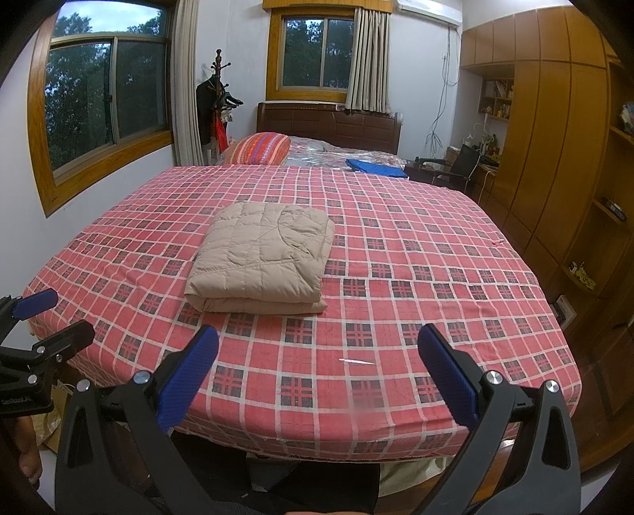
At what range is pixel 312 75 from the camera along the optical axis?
2.437 m

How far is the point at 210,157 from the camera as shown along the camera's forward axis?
2.501m

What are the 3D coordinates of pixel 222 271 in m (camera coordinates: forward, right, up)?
(0.227, -0.095, -0.011)

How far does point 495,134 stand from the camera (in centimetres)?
212.6

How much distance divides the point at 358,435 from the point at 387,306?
145mm

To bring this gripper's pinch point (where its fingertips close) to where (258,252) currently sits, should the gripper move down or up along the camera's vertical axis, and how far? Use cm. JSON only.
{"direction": "up", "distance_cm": 4.6}

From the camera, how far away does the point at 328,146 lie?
8.739 ft

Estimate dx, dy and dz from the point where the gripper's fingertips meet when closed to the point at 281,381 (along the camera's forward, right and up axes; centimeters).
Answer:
(5.5, -3.2, -6.4)

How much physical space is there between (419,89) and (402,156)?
3.107 feet

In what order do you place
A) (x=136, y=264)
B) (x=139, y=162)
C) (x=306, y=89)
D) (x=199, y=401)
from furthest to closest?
1. (x=306, y=89)
2. (x=139, y=162)
3. (x=136, y=264)
4. (x=199, y=401)

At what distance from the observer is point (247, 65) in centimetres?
231.2

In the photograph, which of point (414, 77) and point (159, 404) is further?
point (414, 77)

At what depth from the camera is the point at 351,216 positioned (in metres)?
0.433

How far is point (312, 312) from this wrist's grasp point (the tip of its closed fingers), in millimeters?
117

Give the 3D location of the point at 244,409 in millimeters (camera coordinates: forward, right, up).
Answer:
(160, -59, -117)

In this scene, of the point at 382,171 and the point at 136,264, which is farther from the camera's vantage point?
the point at 382,171

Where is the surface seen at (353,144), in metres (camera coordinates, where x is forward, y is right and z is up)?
(2.770, 0.426, 1.439)

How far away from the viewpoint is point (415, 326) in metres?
0.237

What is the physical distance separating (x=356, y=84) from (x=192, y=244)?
290.3cm

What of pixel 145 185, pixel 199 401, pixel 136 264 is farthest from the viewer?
pixel 145 185

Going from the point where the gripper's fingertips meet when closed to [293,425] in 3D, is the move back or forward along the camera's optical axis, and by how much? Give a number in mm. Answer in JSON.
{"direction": "forward", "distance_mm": 25}

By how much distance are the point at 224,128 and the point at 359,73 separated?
1.705 m

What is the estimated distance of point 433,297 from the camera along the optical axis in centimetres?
27.2

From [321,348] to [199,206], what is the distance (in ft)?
1.335

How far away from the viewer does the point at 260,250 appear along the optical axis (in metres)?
0.255

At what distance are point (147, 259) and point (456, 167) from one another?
272.7 cm

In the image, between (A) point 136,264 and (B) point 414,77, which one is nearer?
(A) point 136,264
